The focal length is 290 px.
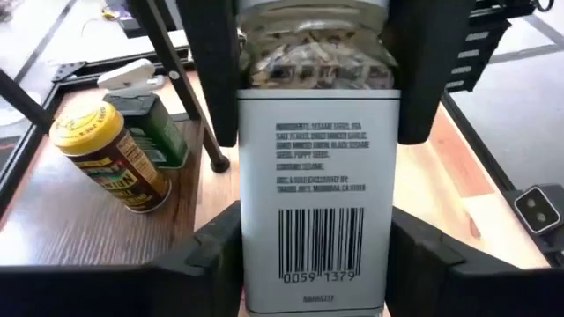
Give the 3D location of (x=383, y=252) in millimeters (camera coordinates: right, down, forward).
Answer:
(28, 26, 79)

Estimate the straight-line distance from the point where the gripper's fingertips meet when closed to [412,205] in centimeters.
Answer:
31.3

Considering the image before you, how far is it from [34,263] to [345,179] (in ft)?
1.035

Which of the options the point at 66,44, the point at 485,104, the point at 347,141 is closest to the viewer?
the point at 347,141

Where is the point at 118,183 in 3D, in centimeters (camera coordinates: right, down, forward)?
(-13.8, 1.9, 23.8)

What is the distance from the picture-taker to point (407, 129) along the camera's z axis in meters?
0.074

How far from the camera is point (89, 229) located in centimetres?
27.3

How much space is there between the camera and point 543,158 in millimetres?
1212

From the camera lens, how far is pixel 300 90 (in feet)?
0.228

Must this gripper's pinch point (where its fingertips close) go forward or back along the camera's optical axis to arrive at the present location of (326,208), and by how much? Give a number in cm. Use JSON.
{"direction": "back", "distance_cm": 3.4}

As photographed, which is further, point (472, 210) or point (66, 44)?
point (66, 44)

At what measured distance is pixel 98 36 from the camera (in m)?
2.189

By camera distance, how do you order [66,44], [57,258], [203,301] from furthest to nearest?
1. [66,44]
2. [57,258]
3. [203,301]

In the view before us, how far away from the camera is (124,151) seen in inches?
8.87

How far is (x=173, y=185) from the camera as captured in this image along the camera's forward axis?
297 mm

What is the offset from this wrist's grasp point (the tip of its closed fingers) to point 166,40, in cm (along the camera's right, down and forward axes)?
(-12.4, -13.7, 16.7)

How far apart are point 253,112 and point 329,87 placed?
19 mm

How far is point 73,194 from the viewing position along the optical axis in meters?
0.300

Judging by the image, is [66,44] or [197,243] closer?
[197,243]

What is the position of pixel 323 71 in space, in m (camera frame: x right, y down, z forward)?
(0.010, -0.021, 0.069)

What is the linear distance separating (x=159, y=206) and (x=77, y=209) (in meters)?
0.086

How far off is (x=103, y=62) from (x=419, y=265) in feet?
2.461

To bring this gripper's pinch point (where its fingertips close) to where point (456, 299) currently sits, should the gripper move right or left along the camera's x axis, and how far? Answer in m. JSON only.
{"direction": "right", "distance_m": 0.023}

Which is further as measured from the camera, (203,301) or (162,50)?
(162,50)

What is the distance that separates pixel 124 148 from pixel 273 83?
0.650 feet

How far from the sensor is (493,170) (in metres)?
0.391

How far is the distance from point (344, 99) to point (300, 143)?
0.015m
